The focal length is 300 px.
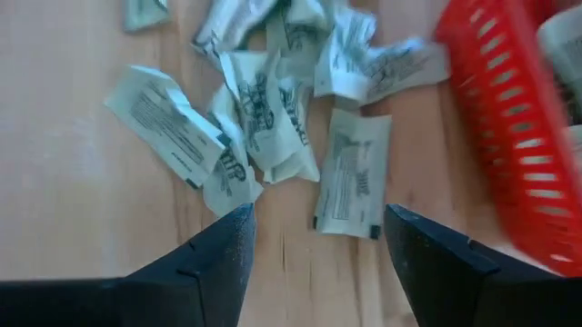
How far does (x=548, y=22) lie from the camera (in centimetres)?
12.5

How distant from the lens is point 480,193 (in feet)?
0.515

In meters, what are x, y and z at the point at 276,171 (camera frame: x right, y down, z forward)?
(-0.009, 0.003, 0.137)

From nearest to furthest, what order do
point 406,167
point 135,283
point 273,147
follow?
1. point 135,283
2. point 273,147
3. point 406,167

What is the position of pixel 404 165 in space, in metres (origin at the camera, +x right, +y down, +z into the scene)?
(0.057, 0.001, 0.155)

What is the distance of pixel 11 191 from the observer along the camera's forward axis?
13.6 centimetres

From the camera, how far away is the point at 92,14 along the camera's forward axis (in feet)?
0.479

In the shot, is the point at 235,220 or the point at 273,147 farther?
the point at 273,147

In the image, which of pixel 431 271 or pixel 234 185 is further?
pixel 234 185

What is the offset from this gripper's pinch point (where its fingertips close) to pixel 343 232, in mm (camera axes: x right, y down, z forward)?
(13, 15, 36)

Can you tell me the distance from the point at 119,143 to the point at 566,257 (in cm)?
19.8

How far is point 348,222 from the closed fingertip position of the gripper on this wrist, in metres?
0.040

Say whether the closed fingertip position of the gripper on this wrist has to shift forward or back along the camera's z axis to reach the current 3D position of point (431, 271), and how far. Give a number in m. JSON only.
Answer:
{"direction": "back", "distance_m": 0.033}

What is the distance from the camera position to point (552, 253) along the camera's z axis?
0.400ft

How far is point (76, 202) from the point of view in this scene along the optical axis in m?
0.138

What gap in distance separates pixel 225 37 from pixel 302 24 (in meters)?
0.038

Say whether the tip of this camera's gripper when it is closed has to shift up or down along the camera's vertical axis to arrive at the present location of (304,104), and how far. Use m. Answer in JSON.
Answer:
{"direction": "up", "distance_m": 0.047}

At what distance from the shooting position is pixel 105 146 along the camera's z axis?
0.463 feet

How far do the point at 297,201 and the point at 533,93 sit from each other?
0.104 meters

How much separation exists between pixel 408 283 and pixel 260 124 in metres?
0.087

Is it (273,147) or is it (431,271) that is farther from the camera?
(273,147)

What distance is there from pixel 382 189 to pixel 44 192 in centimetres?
16.2

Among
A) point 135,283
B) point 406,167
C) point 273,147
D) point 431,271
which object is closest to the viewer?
point 135,283

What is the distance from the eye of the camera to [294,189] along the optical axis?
0.148m

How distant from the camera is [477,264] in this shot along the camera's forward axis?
0.205 feet

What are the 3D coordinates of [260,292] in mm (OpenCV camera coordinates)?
(-17, 61, 142)

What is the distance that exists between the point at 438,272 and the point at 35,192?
0.557 feet
